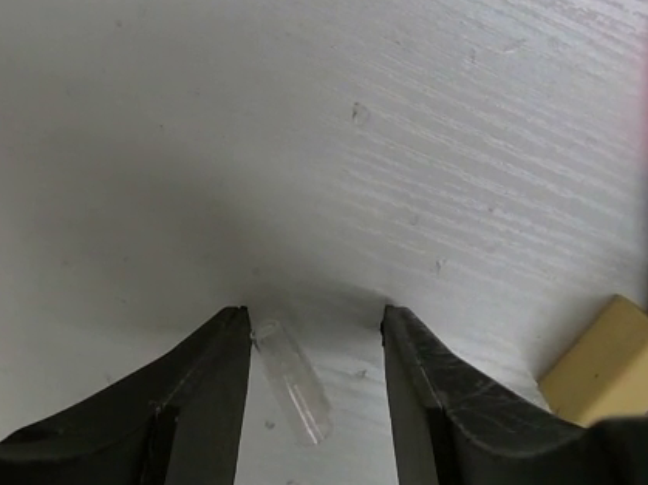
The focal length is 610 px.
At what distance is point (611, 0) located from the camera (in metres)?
0.124

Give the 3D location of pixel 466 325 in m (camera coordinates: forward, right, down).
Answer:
(0.149, 0.035, 0.020)

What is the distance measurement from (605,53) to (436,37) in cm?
3.7

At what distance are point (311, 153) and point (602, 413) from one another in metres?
0.088

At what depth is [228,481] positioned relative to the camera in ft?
0.384

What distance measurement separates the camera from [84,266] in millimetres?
146

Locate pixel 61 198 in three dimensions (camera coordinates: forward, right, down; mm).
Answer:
(140, -60, -10)

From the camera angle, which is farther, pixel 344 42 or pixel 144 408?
pixel 344 42

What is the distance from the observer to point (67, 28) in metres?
0.128

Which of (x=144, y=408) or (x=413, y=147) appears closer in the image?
(x=144, y=408)

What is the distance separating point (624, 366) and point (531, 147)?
53mm

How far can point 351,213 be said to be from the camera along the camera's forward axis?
140 mm

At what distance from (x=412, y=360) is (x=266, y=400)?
65mm

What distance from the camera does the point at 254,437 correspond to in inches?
6.32

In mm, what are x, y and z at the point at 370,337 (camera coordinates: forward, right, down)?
(150, 12, 24)

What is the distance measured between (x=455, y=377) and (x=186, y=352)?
0.047m

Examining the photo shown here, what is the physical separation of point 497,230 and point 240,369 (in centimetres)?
6.7

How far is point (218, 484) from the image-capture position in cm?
10.8

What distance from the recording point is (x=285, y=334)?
15.1cm

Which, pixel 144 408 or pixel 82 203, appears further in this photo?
pixel 82 203

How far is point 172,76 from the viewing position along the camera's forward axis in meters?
0.131
